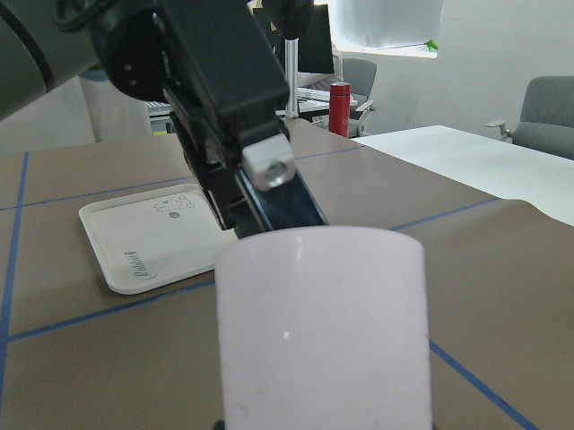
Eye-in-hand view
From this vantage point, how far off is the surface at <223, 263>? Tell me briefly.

Looks like 0.151 meters.

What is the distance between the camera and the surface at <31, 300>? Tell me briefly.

The depth is 0.509 meters.

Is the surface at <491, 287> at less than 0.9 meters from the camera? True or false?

true

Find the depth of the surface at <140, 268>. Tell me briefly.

The depth is 0.566 meters.

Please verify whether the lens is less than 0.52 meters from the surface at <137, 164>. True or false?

false

